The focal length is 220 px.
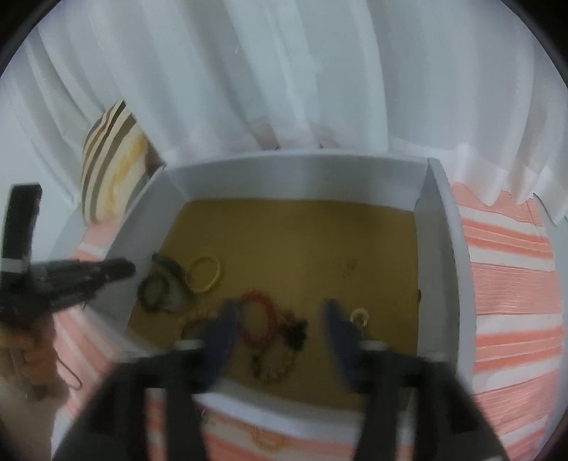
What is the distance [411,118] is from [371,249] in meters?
0.20

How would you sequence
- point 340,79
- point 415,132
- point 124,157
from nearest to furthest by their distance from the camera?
point 340,79 < point 415,132 < point 124,157

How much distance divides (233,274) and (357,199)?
22.2 cm

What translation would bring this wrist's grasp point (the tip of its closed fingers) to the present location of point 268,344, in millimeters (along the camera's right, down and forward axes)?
(-17, 84, 114)

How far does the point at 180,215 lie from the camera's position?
41.8cm

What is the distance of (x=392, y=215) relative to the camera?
30.4 centimetres

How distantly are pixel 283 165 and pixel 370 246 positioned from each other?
17.0cm

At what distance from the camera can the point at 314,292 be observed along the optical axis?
0.27 metres

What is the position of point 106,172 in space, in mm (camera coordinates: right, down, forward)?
(-473, -195, 427)

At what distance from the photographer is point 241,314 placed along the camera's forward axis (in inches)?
10.72

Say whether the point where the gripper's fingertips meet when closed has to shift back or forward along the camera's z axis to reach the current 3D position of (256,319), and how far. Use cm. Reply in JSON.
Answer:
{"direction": "forward", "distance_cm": 13.6}

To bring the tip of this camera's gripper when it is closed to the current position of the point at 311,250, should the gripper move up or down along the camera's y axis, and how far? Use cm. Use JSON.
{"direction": "up", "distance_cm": 2.7}

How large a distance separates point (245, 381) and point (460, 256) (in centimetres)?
26.8

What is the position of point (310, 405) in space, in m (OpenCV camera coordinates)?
(0.033, 0.180, 0.193)

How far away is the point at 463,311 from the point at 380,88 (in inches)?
10.00

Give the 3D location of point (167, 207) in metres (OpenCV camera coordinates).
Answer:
(-0.226, -0.074, 0.389)

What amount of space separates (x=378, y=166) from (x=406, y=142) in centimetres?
7.7

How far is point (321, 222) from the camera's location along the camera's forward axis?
1.072 ft

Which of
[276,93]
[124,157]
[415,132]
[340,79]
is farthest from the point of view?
[124,157]

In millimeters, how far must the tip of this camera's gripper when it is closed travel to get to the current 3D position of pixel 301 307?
141

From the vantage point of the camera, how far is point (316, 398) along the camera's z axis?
197mm

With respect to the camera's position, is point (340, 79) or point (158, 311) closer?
point (340, 79)

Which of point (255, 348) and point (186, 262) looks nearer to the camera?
point (255, 348)

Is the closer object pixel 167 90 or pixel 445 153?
pixel 445 153

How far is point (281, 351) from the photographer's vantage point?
0.24 m

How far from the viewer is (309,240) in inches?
12.38

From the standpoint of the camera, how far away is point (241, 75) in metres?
0.28
